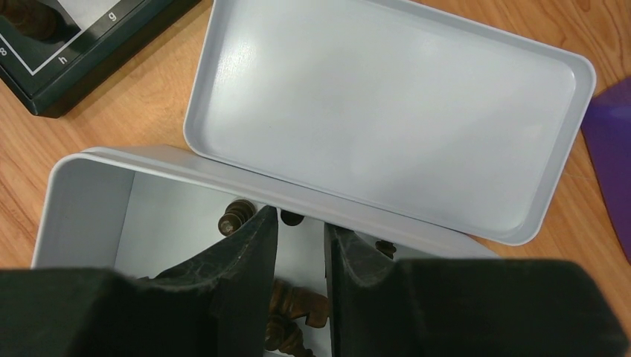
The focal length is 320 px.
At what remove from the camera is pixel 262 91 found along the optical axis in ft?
0.55

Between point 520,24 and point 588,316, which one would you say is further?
point 520,24

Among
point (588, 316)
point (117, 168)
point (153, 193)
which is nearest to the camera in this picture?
point (588, 316)

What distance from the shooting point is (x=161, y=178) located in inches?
6.70

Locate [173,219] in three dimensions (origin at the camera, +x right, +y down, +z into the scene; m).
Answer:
(-0.076, 0.023, 0.174)

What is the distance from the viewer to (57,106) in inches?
6.27

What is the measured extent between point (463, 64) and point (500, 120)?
0.116ft

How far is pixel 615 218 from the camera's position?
6.75 inches

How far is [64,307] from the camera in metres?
0.03

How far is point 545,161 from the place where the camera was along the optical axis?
170 mm

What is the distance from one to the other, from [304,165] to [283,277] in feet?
0.21

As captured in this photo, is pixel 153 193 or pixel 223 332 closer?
pixel 223 332

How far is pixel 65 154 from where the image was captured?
0.566 ft

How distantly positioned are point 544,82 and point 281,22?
0.460ft

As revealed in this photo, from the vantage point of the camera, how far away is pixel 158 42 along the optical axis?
0.17 meters

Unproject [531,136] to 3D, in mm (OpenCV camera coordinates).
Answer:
(117, -21, 169)

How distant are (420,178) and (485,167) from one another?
3.6cm

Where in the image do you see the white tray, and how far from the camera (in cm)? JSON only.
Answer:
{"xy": [82, 216], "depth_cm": 13.2}
